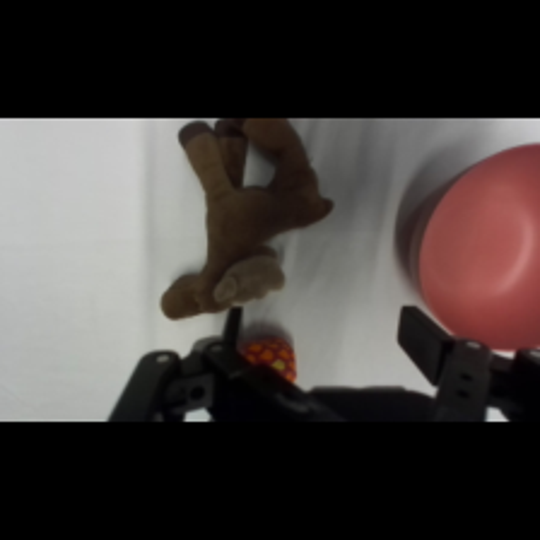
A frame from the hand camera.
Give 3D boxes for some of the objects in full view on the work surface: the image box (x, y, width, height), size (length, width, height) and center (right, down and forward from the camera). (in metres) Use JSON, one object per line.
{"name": "brown moose plush toy", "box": [162, 118, 171, 203], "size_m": [0.182, 0.135, 0.060], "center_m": [-0.020, -0.039, 0.268]}

